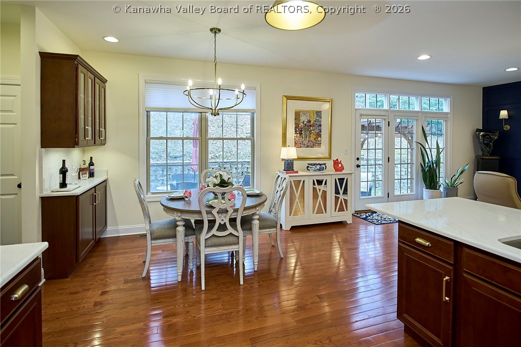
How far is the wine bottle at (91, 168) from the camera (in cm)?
357.0
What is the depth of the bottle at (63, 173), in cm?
275.4
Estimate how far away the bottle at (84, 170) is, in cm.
351.7
